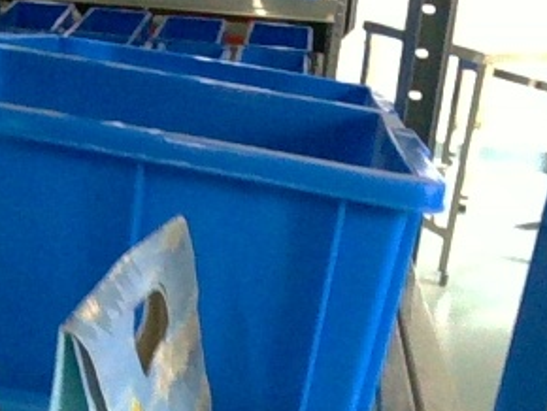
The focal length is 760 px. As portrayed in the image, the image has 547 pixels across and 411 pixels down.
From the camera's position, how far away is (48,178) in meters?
0.36

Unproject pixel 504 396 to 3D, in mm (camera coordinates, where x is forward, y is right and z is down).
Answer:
(265, 80, 67)

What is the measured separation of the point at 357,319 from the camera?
37.3 cm

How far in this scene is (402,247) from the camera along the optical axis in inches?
14.52

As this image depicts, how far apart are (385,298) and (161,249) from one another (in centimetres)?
16.6

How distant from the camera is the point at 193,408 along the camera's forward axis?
27.5 cm

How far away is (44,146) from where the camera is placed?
36.1cm

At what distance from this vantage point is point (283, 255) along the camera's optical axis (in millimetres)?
366

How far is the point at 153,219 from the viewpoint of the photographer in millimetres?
365

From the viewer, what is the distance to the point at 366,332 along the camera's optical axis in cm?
37.6

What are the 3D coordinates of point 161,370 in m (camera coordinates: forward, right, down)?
(0.241, -0.036, 0.053)

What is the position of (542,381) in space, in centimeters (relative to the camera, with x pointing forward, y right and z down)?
(23.0, 8.1, 5.3)

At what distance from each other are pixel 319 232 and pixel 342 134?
37.9 cm

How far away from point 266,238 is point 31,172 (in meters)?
0.12

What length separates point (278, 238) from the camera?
364 millimetres
